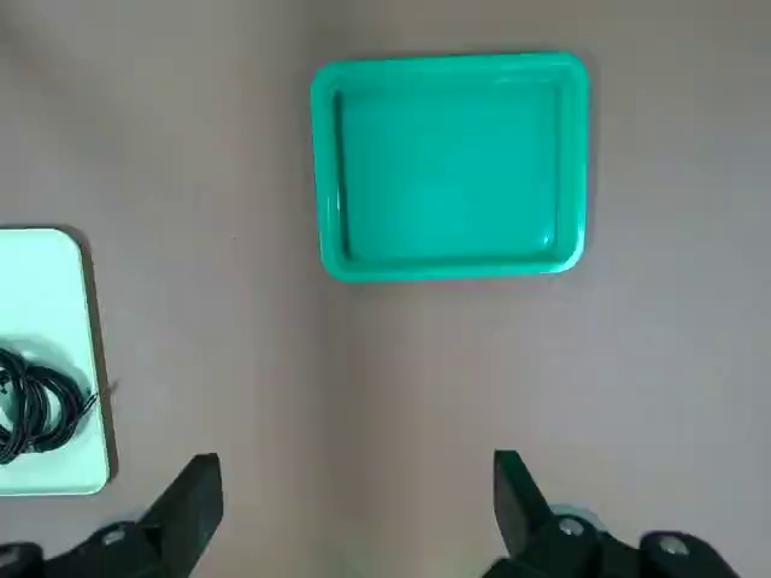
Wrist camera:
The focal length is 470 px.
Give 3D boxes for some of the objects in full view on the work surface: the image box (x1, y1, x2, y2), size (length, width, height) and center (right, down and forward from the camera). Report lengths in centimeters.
1. green plastic tray: [311, 53, 589, 282]; [33.0, 26.2, 2.7]; [8.2, -14.6, 58.0] cm

